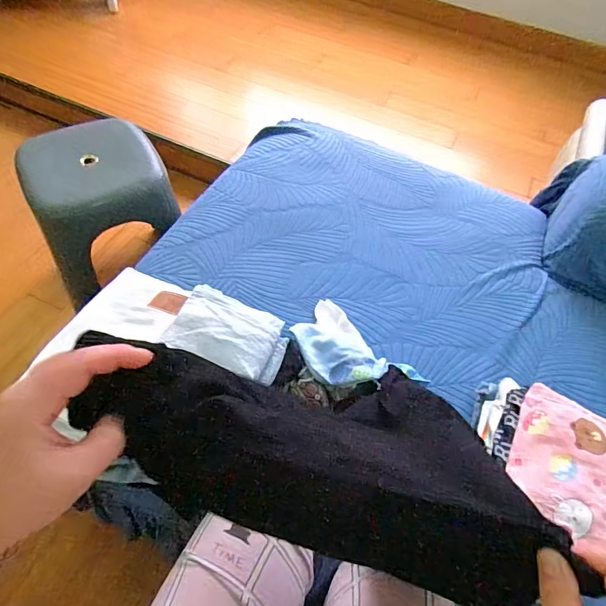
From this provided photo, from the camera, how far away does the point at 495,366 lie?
84.5 centimetres

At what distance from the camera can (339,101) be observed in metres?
2.488

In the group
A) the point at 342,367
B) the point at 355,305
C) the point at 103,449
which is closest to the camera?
the point at 103,449

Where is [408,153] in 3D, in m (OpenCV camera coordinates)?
(0.605, -0.858, 2.545)

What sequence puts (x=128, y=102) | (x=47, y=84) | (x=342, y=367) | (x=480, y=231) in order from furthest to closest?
1. (x=128, y=102)
2. (x=47, y=84)
3. (x=480, y=231)
4. (x=342, y=367)

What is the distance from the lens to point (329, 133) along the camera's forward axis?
4.011ft

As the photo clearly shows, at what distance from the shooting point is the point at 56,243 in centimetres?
95.4

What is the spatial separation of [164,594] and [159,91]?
2.360 meters

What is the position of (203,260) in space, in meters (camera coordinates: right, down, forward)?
(-0.205, -0.087, 0.920)

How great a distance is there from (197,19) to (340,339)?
6.960 ft

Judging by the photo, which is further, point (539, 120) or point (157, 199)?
point (539, 120)

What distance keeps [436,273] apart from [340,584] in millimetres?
633

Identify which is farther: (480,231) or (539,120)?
(539,120)

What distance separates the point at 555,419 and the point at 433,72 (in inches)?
85.60

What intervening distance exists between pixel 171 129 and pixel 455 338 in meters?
2.083

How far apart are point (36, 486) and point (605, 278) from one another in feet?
3.643

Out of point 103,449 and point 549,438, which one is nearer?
point 103,449

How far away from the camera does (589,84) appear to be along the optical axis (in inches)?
79.19

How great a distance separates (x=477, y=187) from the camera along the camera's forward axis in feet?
3.740

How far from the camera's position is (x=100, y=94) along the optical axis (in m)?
2.180

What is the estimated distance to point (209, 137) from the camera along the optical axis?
2.487 metres

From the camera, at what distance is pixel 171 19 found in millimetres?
2171

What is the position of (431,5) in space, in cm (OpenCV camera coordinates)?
(61.9, -142.8, 213.7)
